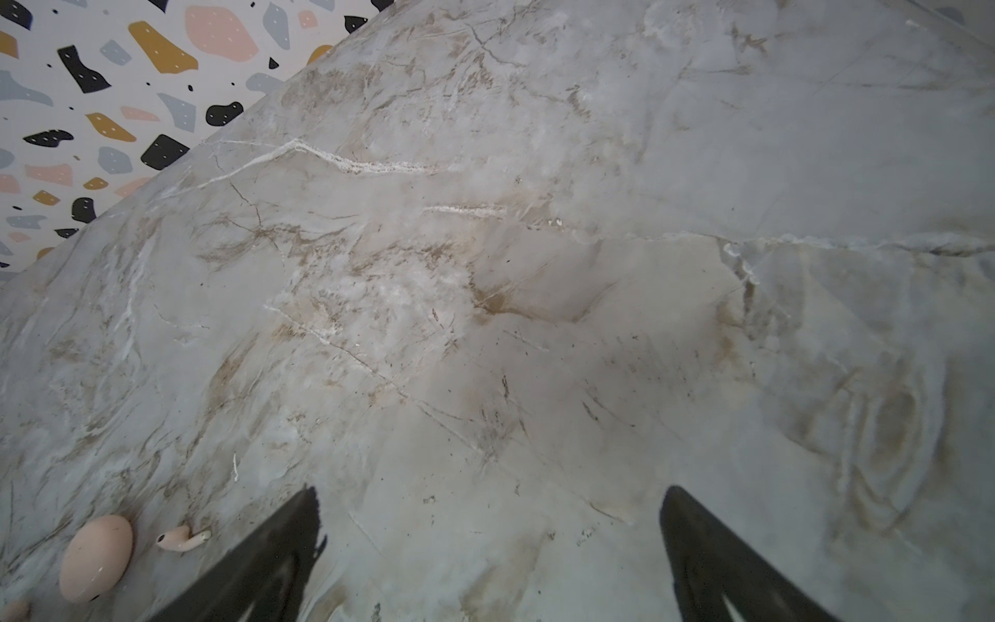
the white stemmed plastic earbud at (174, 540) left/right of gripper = left
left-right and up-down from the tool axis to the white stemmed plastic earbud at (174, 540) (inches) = 8.4 left and 6.0 down
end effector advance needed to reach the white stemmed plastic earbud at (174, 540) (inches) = 3.4
